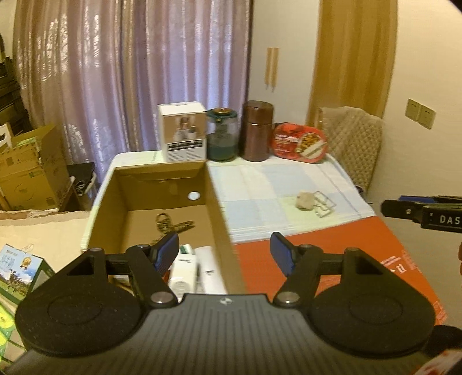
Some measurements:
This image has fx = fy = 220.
**Do you think the brown canister at 257,113 is narrow enough for the gripper fingers if they open to 6cm? Answer in JSON.**
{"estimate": false}

**Measured against the brown canister at 257,113, does the cardboard box at 182,121 sit left or right in the frame? Answer in JSON.**
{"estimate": "left"}

